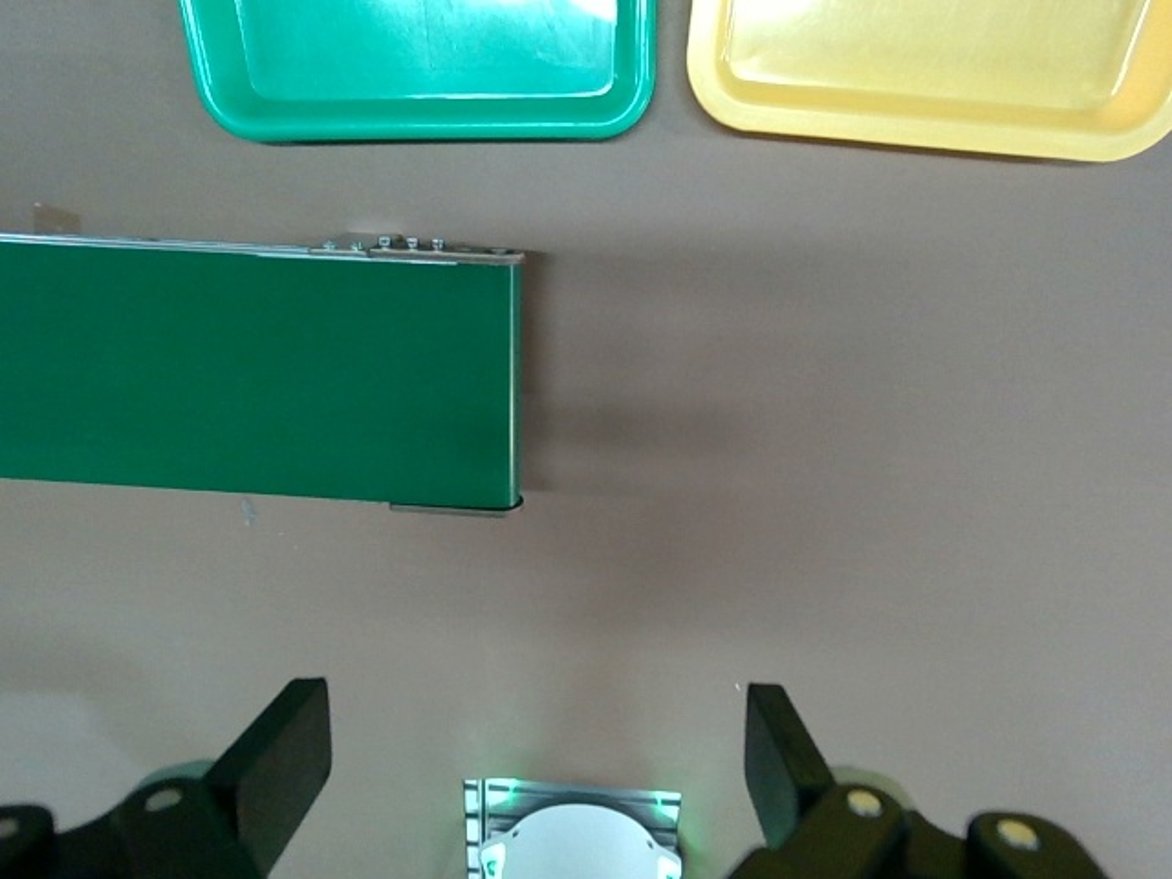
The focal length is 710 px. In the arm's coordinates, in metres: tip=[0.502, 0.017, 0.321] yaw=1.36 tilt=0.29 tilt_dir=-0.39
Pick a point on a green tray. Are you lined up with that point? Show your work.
Green tray: pixel (286, 68)
Going straight down, the gripper lands at: (594, 341)
Offset right in the picture ≈ -0.177 m
Offset up in the picture ≈ 0.161 m
Picture right, in the arm's axes = (cos(yaw), sin(yaw)) = (cos(1.36), sin(1.36)) = (0.209, 0.978)
Picture up, in the arm's axes = (-sin(yaw), cos(yaw)) = (-0.978, 0.209)
Move = offset right × picture right + offset up × picture up = -0.177 × (0.209, 0.978) + 0.161 × (-0.978, 0.209) = (-0.194, -0.139) m
Target = tip + move = (0.502, 0.017) + (-0.194, -0.139) = (0.308, -0.122) m
Length of the move = √((-0.194)² + (-0.139)²) = 0.239 m
Lined up (within 0.02 m)? 0.239 ≥ 0.02, so no
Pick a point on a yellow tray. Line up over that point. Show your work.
Yellow tray: pixel (1019, 77)
Going straight down, the gripper lands at: (594, 341)
Offset right in the picture ≈ 0.234 m
Offset up in the picture ≈ 0.152 m
Picture right, in the arm's axes = (cos(yaw), sin(yaw)) = (cos(1.36), sin(1.36)) = (0.209, 0.978)
Picture up, in the arm's axes = (-sin(yaw), cos(yaw)) = (-0.978, 0.209)
Move = offset right × picture right + offset up × picture up = 0.234 × (0.209, 0.978) + 0.152 × (-0.978, 0.209) = (-0.100, 0.261) m
Target = tip + move = (0.502, 0.017) + (-0.100, 0.261) = (0.402, 0.278) m
Length of the move = √((-0.100)² + 0.261²) = 0.280 m
Lined up before the move (within 0.02 m)? 0.280 ≥ 0.02, so no
